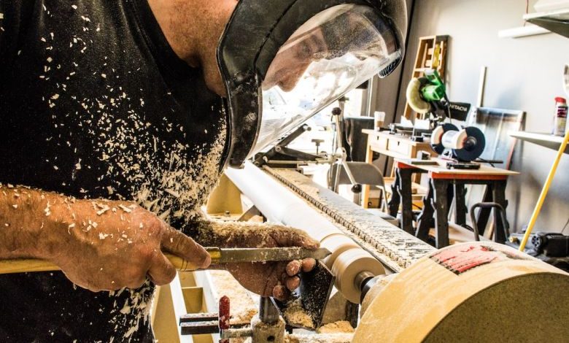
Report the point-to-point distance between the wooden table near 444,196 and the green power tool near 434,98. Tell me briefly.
Straight line: 1.14 meters.
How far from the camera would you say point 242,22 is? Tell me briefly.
Estimated at 1.46 meters.
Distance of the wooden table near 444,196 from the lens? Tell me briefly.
I'd say 3.72 meters.
